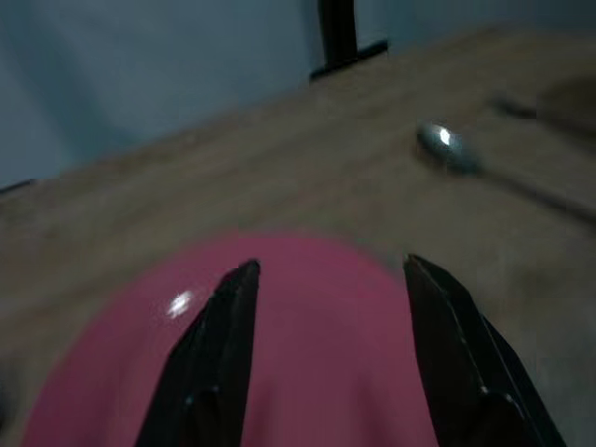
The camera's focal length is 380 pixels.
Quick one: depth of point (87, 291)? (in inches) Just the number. 11.2
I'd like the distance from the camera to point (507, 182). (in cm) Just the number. 29.9
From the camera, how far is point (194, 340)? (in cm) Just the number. 7.5
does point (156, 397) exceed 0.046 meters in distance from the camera yep
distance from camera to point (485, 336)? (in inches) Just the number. 2.8
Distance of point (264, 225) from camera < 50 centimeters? yep
